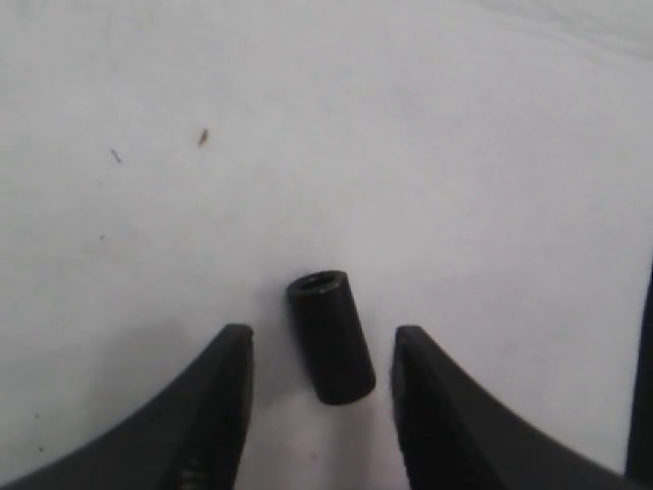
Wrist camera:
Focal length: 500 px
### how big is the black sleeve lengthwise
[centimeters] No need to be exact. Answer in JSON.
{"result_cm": 4}

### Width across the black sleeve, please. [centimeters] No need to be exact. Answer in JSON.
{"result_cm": 2}

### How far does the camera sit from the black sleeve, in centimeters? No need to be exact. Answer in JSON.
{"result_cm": 14}

